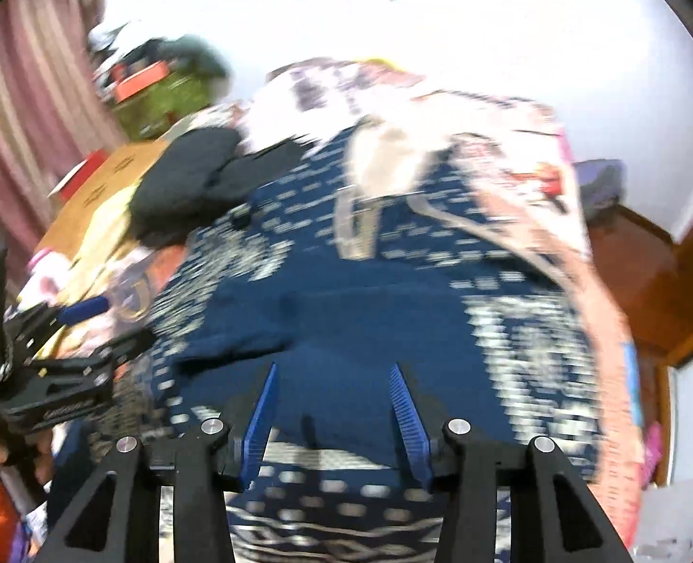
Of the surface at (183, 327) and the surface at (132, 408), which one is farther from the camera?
the surface at (183, 327)
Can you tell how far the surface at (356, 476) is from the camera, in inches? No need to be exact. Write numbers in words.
six inches
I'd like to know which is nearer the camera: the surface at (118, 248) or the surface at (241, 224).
the surface at (241, 224)
